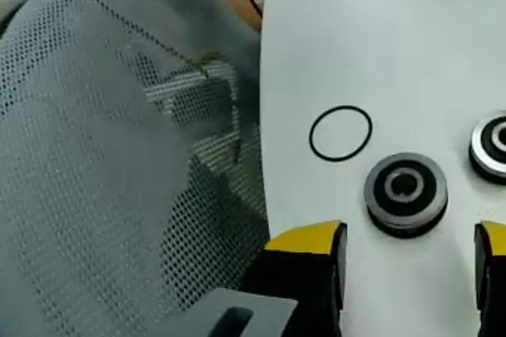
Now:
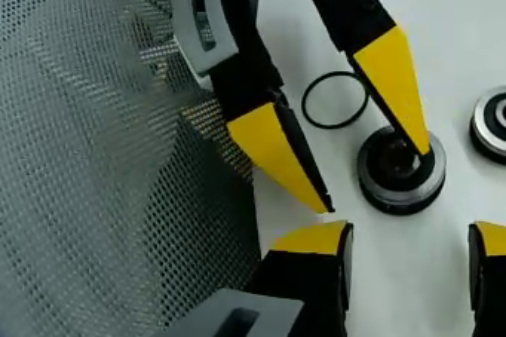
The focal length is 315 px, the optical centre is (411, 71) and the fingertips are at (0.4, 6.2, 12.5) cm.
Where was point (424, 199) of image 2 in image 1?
[428, 222]
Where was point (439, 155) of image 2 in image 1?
[441, 179]
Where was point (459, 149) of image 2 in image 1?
[459, 173]
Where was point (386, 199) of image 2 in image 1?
[392, 224]
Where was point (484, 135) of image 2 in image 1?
[482, 159]
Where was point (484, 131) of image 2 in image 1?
[482, 155]
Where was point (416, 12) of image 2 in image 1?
[411, 43]
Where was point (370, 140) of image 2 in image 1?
[375, 169]
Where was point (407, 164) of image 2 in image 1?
[411, 189]
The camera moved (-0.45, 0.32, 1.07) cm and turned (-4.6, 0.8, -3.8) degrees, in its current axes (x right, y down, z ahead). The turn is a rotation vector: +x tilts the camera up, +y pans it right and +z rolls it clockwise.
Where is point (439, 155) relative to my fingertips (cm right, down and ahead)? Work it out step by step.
Match in image 1: (441, 179)
Lens distortion: small
With the camera's turn undone = (441, 179) rotated by (4.6, -0.8, 3.8) degrees = (430, 153)
Disparity in x = 430 - 439 = -9 px, too small to triangulate
Depth by eye ≈ 14.4 cm
Right of the camera = (x - centre x) × depth / focal length = (439 - 411) × 14.4 / 315 = 1.3 cm
Down from the camera = (y - centre y) × depth / focal length = (155 - 71) × 14.4 / 315 = 3.8 cm
Offset = (right, down, depth) - fingertips = (1.3, 3.8, 14.4) - (0.4, 6.2, 12.5) = (0.9, -2.4, 1.9) cm
If I closed now, would that point be between the fingertips? no
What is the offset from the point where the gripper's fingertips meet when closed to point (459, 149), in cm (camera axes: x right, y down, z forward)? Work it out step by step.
Match in image 1: (459, 173)
Lens distortion: too large to triangulate
Depth by eye ≈ 16.3 cm
Right of the camera ≈ 2.6 cm
Down from the camera ≈ 4.2 cm
Offset = (right, down, depth) - fingertips = (2.6, 4.2, 16.3) - (0.4, 6.2, 12.5) = (2.2, -2.0, 3.8) cm
If I closed now, would that point be between the fingertips? no
